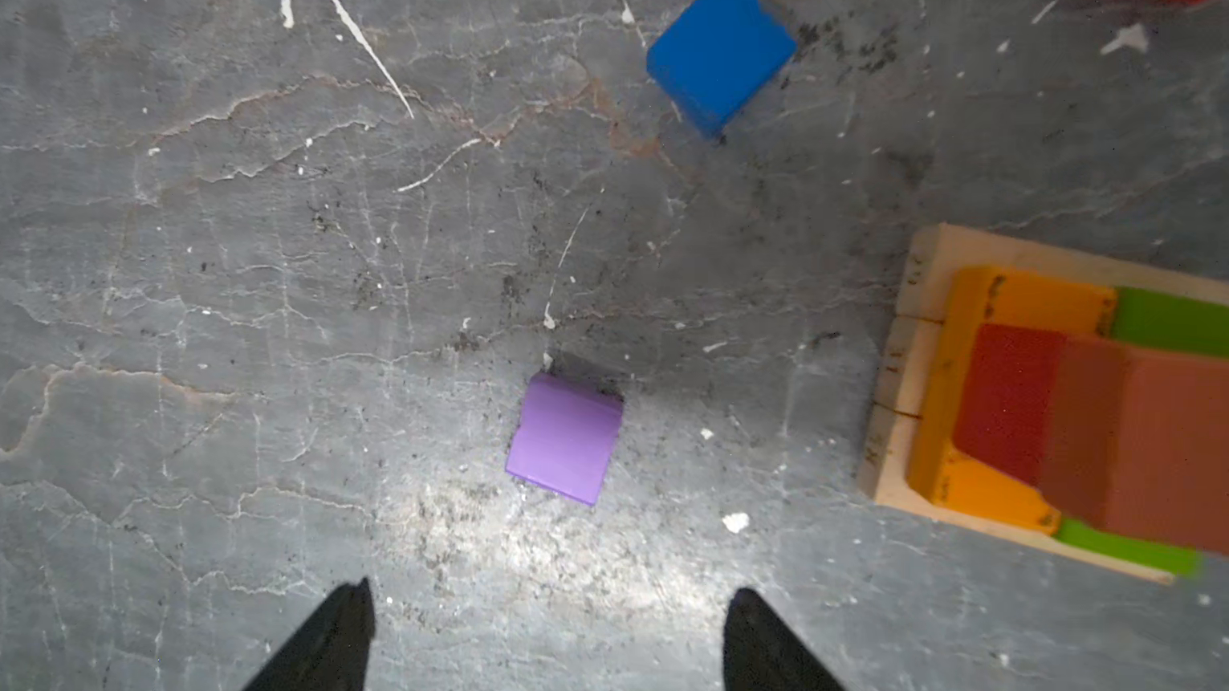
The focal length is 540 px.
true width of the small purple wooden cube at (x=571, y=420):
1.1 inches
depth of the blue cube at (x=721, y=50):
6.0 inches
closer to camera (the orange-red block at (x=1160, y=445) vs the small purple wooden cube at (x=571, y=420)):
the orange-red block
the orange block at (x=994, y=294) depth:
5.2 inches
